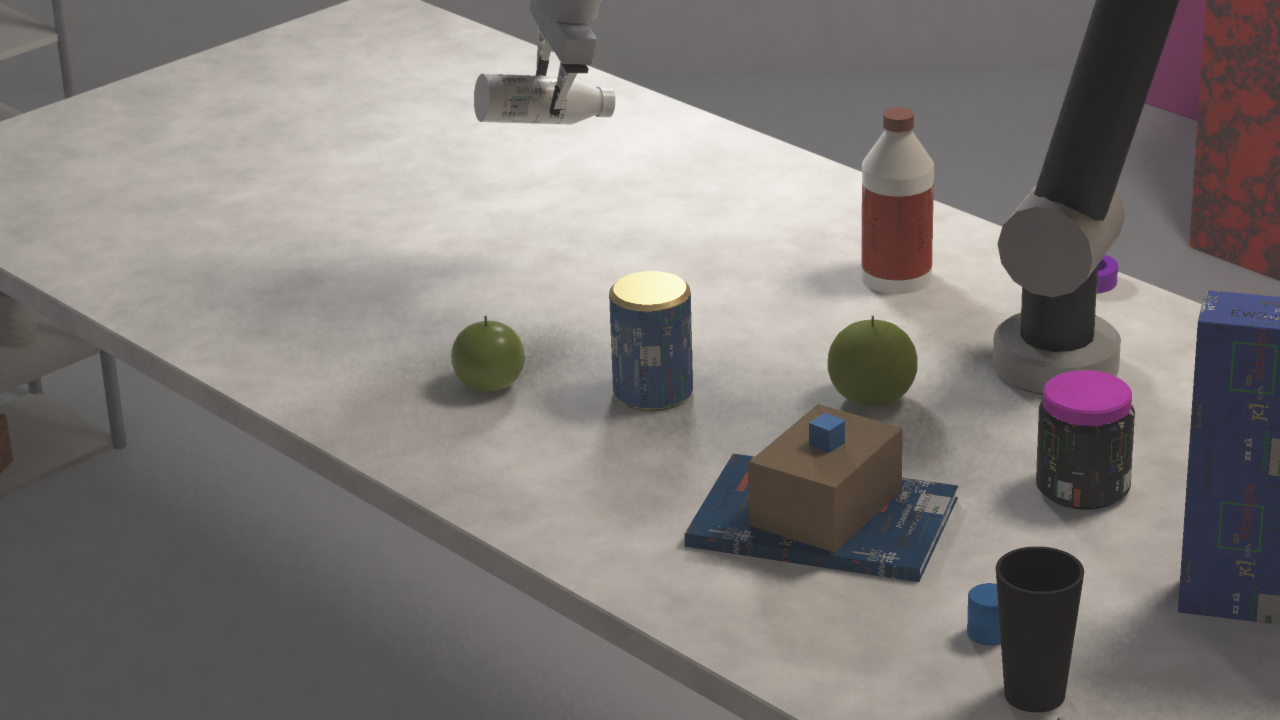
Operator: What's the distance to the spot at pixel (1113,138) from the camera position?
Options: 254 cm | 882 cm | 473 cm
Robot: 254 cm
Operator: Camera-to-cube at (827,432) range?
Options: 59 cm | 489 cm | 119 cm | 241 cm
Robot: 241 cm
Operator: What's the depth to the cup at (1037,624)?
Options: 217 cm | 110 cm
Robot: 217 cm
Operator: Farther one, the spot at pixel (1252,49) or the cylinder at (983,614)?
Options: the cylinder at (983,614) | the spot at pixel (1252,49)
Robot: the spot at pixel (1252,49)
